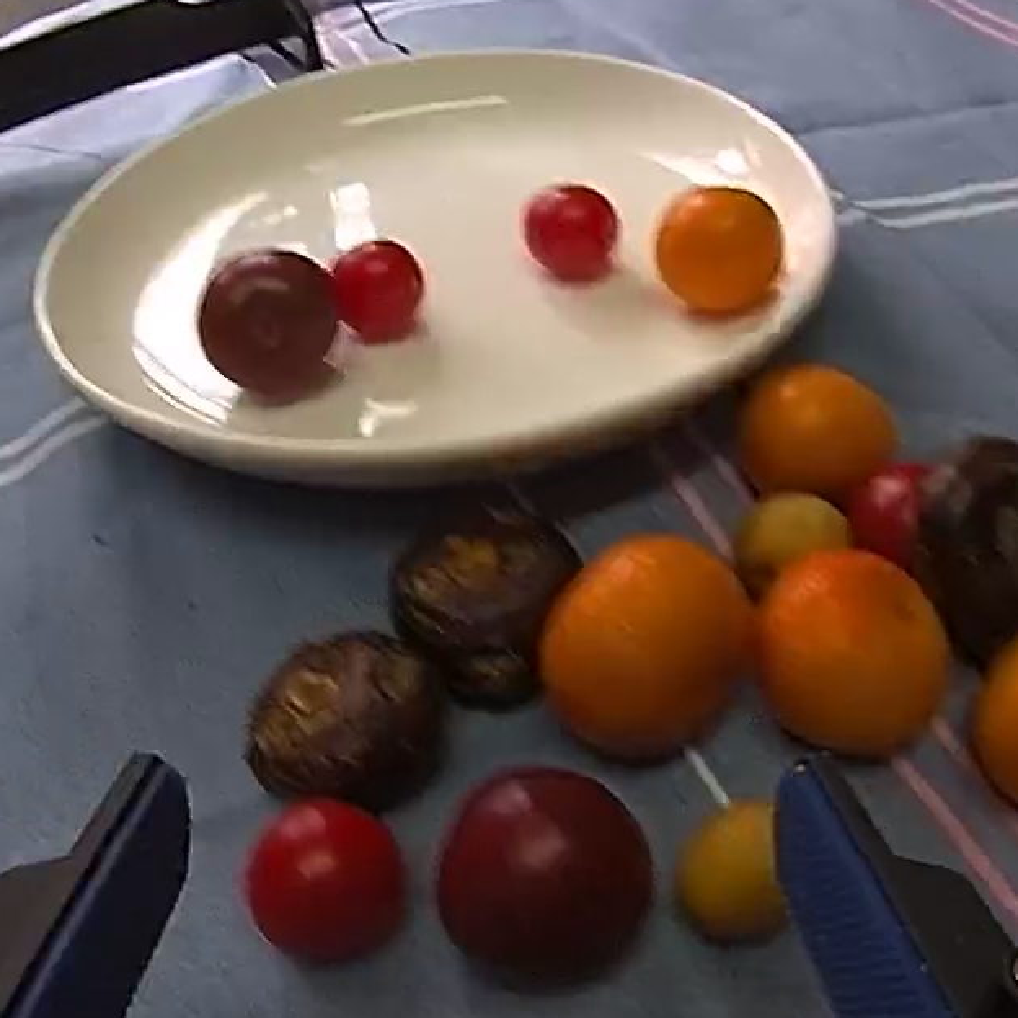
Question: For reaching the white oval plate at pixel (524,369), does the smooth orange fruit at pixel (651,633) go up or down in the picture? Answer in JSON.
Answer: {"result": "up"}

Question: If the robot picked up the smooth orange fruit at pixel (651,633) and set it down at the white oval plate at pixel (524,369), would the object move farther from the camera or closer to the camera? Answer in JSON.
Answer: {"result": "farther"}

Question: Considering only width, is the smooth orange fruit at pixel (651,633) narrow enough to pass between fingers opened to 60 millimetres? Answer in JSON.
Answer: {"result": true}

